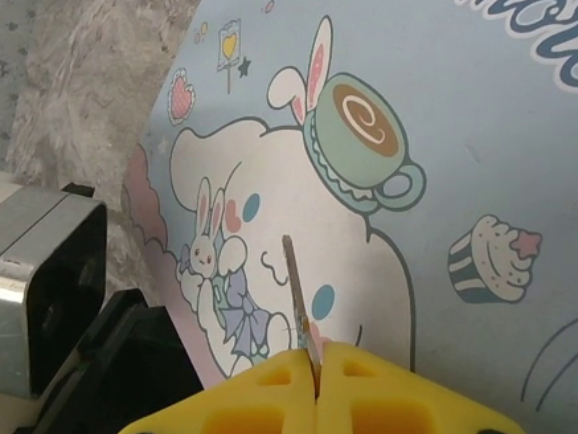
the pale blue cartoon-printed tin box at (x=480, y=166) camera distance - 8.9 centimeters
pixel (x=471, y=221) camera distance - 8.9 centimeters
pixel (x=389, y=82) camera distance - 10.5 centimeters
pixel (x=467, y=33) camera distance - 9.4 centimeters
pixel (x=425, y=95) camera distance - 9.9 centimeters
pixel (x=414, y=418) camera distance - 7.3 centimeters
